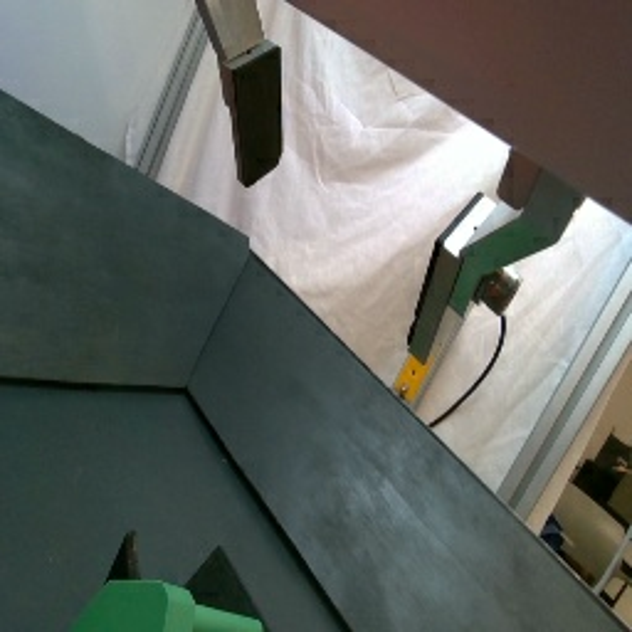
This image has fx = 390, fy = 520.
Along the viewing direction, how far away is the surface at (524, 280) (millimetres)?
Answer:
545 mm
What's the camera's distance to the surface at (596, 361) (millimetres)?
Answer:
469 mm
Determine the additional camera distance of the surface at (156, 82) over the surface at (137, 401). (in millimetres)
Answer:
496 mm
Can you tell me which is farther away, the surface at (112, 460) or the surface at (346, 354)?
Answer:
The surface at (346, 354)
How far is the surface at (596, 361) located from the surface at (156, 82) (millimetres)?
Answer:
988 mm
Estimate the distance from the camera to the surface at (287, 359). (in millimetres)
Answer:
543 mm
